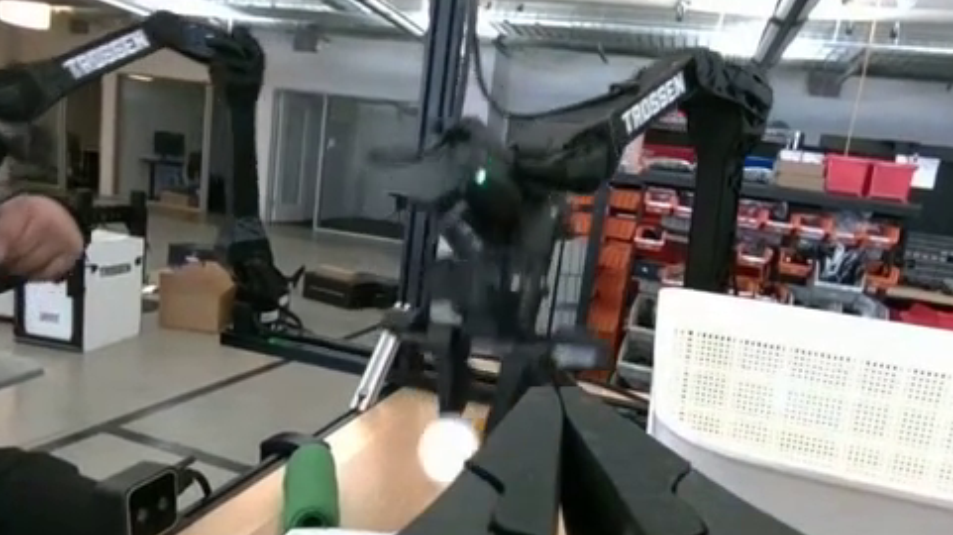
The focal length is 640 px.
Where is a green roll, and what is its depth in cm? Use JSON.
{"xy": [310, 510], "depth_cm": 44.5}
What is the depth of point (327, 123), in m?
4.604
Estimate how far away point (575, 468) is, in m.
0.086
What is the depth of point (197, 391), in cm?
282.9
